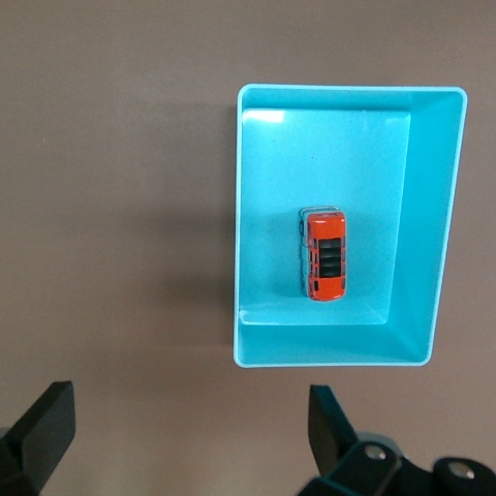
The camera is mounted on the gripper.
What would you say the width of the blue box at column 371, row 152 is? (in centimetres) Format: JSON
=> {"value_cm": 25.4}
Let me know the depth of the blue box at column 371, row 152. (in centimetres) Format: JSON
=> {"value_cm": 52.3}
